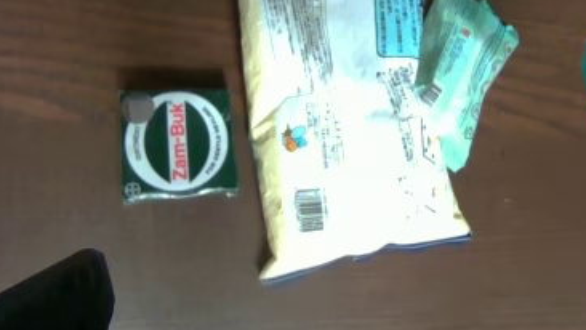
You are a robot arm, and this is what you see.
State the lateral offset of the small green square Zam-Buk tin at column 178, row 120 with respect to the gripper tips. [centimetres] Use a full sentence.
I need to move sideways to line up with the small green square Zam-Buk tin at column 178, row 120, and the move is 10.0 centimetres to the left.
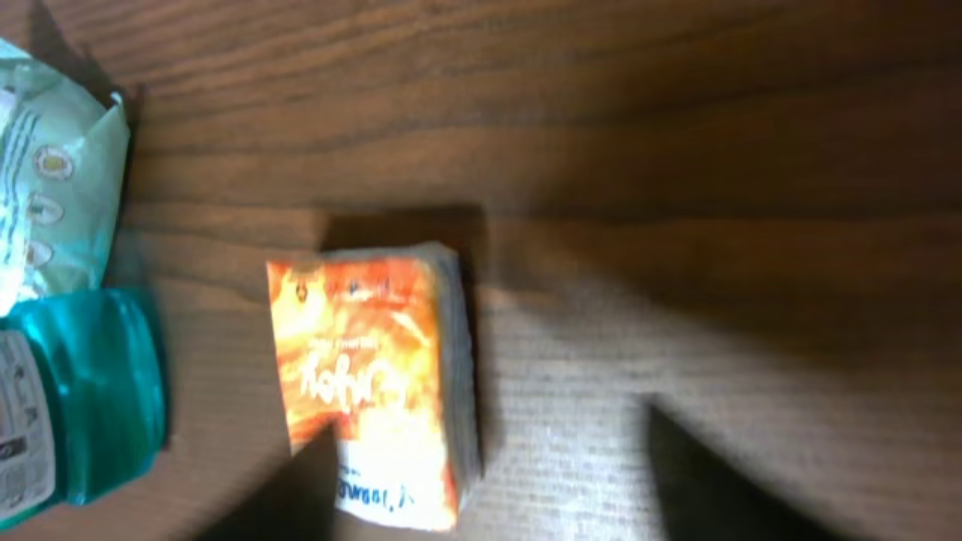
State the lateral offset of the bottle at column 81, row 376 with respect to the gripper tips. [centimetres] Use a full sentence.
I need to move sideways to line up with the bottle at column 81, row 376, and the move is 13.8 centimetres to the left.
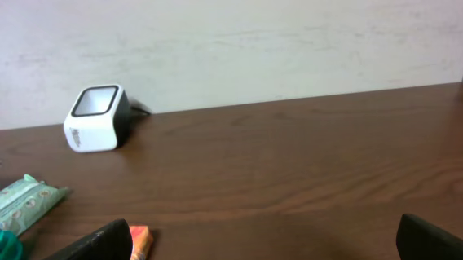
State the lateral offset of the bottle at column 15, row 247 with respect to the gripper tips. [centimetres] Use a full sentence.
I need to move sideways to line up with the bottle at column 15, row 247, and the move is 26.8 centimetres to the left.
